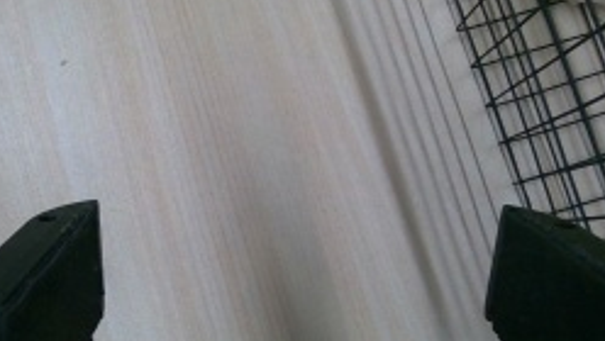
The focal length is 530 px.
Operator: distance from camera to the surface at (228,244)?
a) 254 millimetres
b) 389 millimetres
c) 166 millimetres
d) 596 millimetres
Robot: c
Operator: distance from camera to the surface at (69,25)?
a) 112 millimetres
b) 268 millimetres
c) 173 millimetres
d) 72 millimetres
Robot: c
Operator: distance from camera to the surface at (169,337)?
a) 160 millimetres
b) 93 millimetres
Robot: a
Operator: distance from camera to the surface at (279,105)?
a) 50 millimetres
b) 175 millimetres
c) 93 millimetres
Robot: b
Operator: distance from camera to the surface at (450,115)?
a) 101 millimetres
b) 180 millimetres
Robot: b
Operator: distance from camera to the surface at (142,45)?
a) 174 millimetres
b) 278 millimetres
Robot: a
